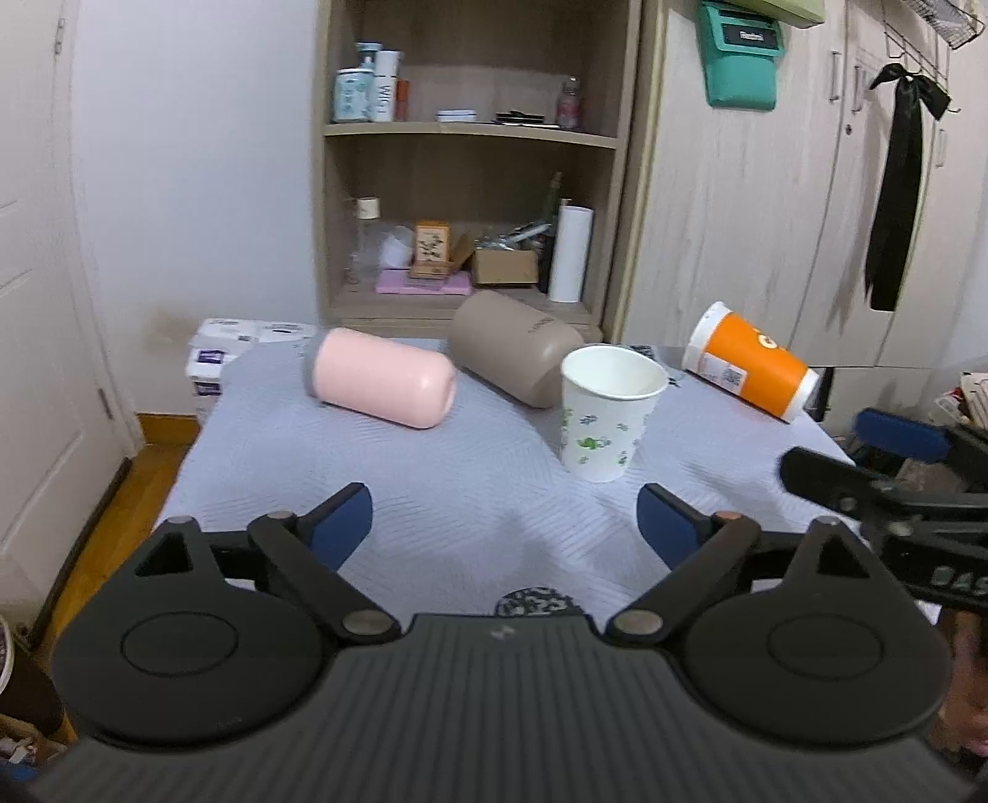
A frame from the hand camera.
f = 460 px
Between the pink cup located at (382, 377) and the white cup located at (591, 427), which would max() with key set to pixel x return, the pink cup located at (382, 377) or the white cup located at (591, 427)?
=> The white cup.
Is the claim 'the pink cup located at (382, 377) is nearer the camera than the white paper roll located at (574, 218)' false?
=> No.
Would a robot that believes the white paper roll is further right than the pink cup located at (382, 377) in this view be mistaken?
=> No.
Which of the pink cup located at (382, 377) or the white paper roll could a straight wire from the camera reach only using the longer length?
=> The white paper roll.
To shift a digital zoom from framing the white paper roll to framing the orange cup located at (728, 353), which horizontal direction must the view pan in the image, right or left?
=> Right.
